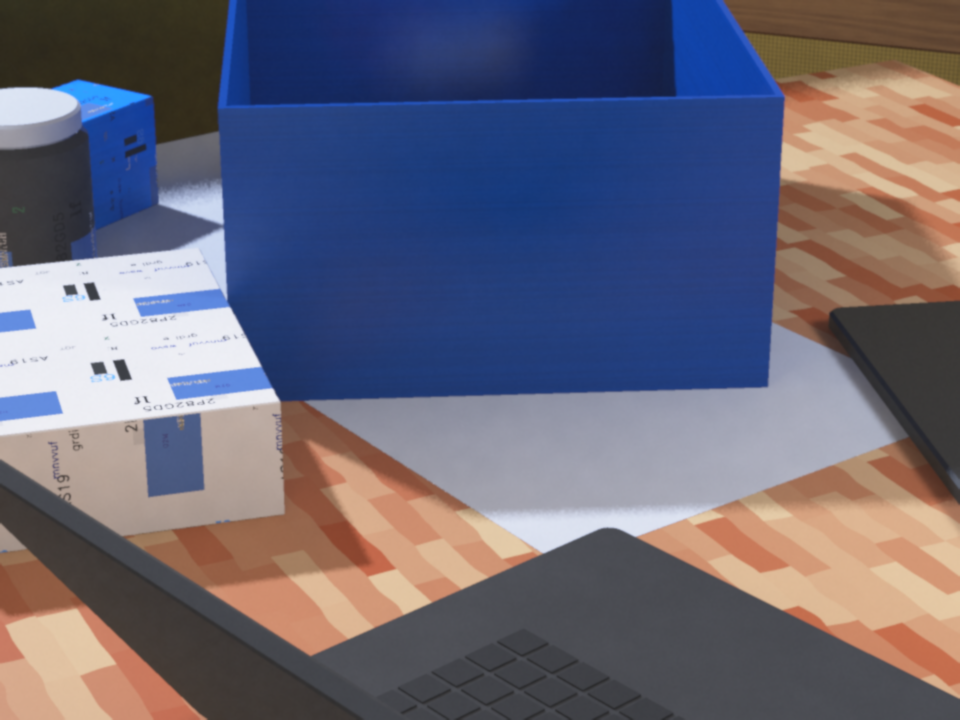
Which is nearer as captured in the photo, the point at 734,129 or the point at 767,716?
the point at 767,716

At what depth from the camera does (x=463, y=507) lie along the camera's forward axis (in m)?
1.151

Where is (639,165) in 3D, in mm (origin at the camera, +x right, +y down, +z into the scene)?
(86, -104, 1224)

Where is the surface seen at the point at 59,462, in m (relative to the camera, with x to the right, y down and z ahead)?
(-0.202, 0.049, 1.096)

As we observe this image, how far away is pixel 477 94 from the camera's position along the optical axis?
1.615m

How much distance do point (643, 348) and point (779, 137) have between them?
140mm

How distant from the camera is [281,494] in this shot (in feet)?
3.732

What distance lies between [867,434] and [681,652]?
273 mm

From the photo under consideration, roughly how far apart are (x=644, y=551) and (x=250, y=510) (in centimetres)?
20.0

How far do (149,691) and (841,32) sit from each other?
2.187 metres

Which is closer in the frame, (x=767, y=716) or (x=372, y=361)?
(x=767, y=716)

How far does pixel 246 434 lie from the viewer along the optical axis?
1119 mm

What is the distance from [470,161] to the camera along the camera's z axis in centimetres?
121.7

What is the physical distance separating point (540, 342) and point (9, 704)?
0.398 meters

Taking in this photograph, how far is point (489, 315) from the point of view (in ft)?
4.113

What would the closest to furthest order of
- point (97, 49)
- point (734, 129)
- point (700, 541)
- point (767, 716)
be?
point (767, 716) → point (700, 541) → point (734, 129) → point (97, 49)

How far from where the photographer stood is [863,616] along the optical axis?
3.453 ft

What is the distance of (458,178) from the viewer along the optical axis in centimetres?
122.0

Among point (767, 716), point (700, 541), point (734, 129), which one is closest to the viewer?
point (767, 716)

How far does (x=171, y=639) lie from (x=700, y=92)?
2.501 ft

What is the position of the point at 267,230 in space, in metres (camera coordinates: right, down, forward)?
(-0.114, -0.069, 1.224)

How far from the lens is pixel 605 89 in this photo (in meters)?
1.620

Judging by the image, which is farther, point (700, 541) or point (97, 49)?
point (97, 49)
